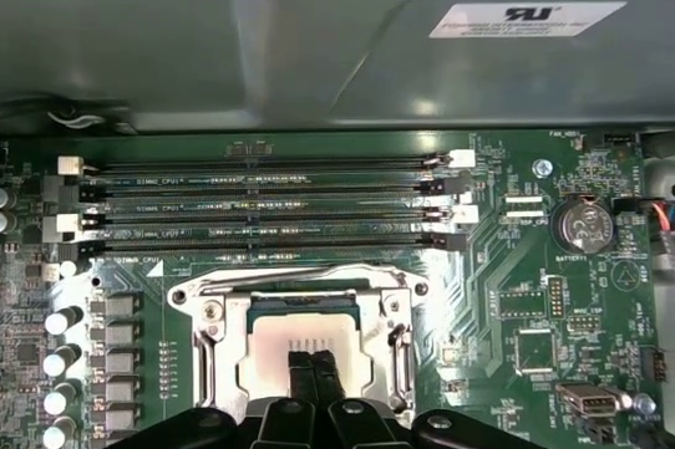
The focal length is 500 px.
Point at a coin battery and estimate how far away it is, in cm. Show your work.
Location: (582, 225)
Opposite edges: (549, 225), (613, 225)
Apparent size = 613 - 549 = 64 px
Physical size ≈ 2.4 cm
Depth = focal length · physical size / apparent size = 500 · 2.4 / 64 = 18.8 cm
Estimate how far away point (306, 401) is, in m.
0.117
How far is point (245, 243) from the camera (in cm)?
19.0
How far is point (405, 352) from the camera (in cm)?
18.5
